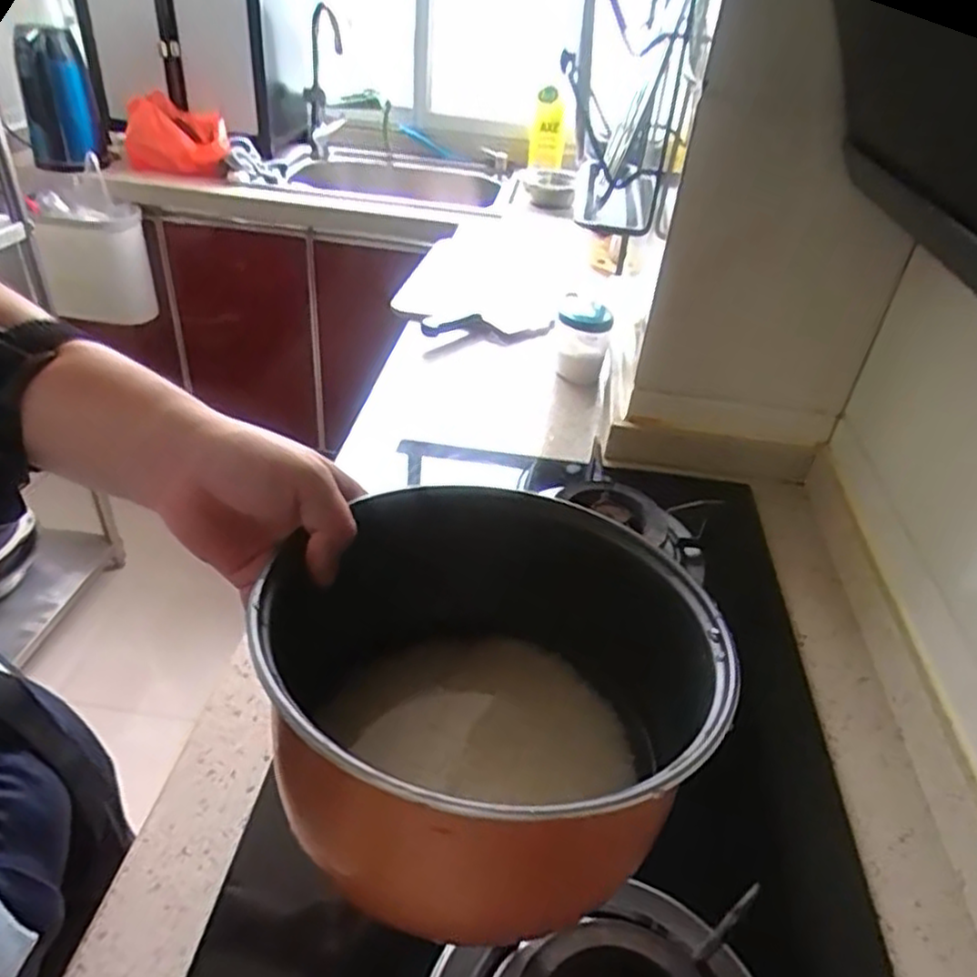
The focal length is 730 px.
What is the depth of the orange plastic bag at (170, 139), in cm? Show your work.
Edges: (123, 143), (229, 143)
True size ~ 24.3 cm
Size in pixels = 229 - 123 = 106 px
Distance from the camera = focal length * true size / size in pixels = 730 * 24.3 / 106 = 167.3 cm
